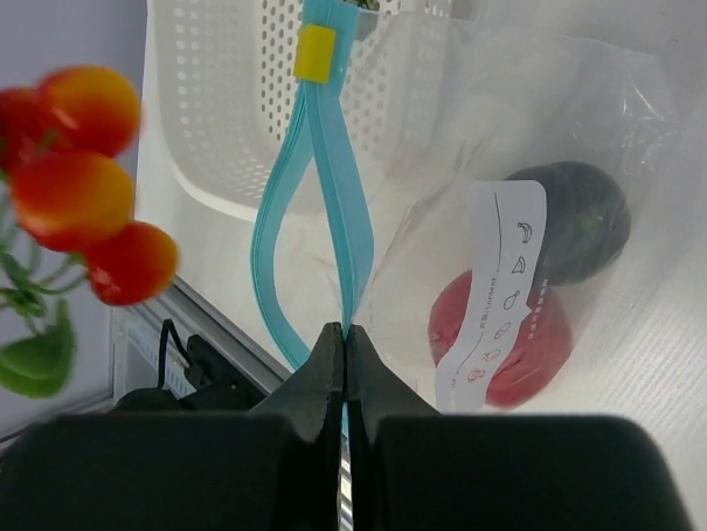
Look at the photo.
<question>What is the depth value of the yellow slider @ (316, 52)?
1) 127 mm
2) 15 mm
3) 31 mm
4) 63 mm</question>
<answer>1</answer>
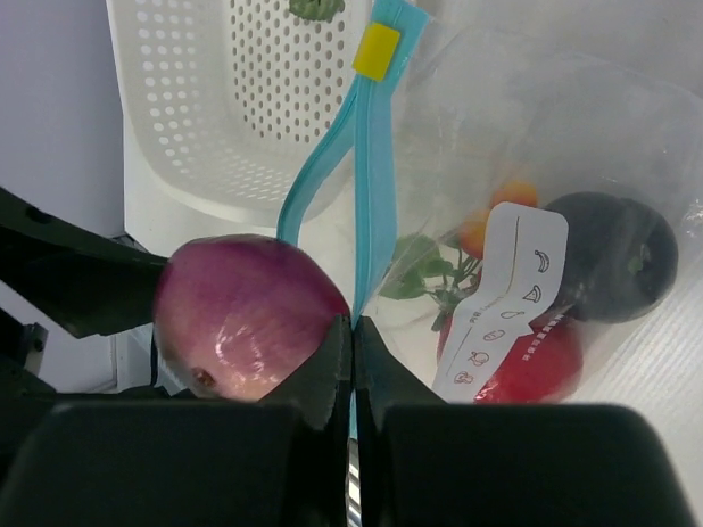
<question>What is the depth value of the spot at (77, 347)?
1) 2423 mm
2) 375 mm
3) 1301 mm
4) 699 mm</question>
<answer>4</answer>
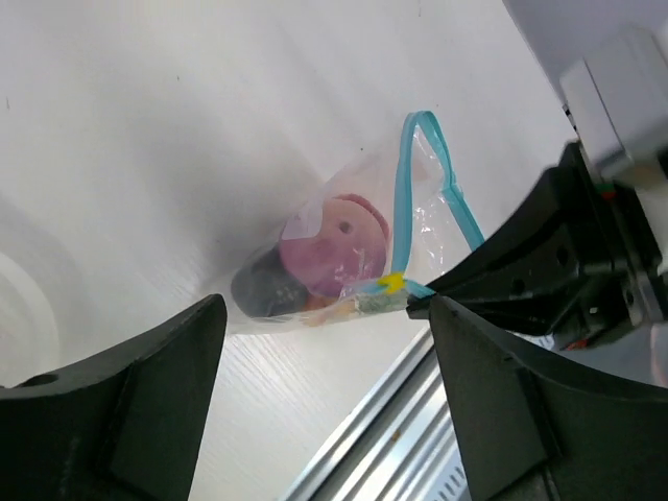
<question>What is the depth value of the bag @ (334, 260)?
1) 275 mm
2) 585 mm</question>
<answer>1</answer>
